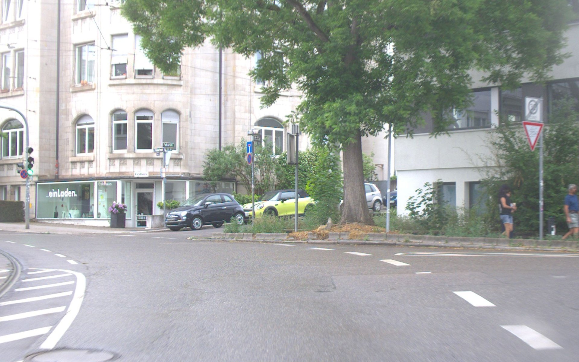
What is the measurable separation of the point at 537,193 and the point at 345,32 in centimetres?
833

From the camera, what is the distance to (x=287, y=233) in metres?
29.6

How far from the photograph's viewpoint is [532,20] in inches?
1066

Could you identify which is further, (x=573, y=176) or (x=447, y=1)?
(x=573, y=176)

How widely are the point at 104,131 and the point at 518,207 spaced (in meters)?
28.8

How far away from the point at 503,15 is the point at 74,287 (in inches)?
651

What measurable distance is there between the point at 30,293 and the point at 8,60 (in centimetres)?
4433

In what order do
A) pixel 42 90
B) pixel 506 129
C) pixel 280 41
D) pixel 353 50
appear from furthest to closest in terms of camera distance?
pixel 42 90, pixel 506 129, pixel 280 41, pixel 353 50

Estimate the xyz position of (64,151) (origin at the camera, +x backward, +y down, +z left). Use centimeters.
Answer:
(-5387, -133, 1164)

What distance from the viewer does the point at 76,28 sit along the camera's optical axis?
176 feet

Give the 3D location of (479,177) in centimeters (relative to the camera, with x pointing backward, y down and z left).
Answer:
(-3539, 0, -657)

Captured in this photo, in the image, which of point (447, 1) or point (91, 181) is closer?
point (447, 1)

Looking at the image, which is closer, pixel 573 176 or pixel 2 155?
pixel 573 176

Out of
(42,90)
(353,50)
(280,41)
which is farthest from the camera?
(42,90)

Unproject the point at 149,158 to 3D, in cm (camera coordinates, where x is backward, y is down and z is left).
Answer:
(-4976, -90, 663)

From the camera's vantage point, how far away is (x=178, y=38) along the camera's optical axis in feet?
121

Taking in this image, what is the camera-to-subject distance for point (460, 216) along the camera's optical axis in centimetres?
3249

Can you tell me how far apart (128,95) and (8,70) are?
9698 mm

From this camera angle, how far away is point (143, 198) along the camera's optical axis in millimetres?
49804

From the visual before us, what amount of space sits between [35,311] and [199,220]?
30.2 metres

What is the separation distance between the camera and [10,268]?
19.5 meters

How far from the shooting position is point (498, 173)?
34.8 meters

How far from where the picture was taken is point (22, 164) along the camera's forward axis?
54.8m
